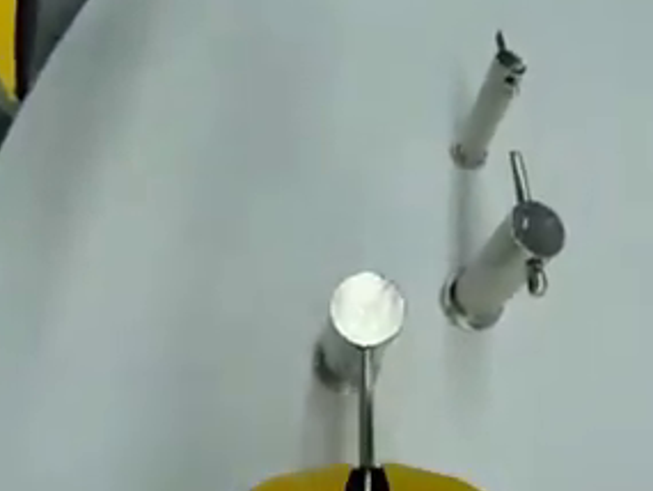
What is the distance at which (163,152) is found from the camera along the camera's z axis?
220 millimetres

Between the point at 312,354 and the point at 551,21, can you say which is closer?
the point at 312,354

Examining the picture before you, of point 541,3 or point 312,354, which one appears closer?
point 312,354

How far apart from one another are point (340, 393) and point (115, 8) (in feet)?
0.895

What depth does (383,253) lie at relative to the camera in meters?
0.202

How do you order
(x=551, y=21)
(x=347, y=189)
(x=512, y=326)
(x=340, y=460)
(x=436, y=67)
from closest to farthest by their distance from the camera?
1. (x=340, y=460)
2. (x=512, y=326)
3. (x=347, y=189)
4. (x=436, y=67)
5. (x=551, y=21)

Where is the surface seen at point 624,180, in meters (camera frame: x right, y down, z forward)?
(0.162, -0.036, 0.228)

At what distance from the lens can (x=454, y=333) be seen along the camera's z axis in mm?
188

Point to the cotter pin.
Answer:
(365, 414)

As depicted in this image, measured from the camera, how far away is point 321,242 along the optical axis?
20.3cm

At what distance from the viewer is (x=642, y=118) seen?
252mm

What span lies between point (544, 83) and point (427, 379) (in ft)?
0.618

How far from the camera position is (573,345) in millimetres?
187

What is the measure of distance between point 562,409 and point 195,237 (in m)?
0.170

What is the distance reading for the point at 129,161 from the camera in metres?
0.217

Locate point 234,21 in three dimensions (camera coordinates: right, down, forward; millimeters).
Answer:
(-56, -133, 264)

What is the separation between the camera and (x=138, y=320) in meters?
0.185

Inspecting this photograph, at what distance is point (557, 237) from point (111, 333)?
0.168 m
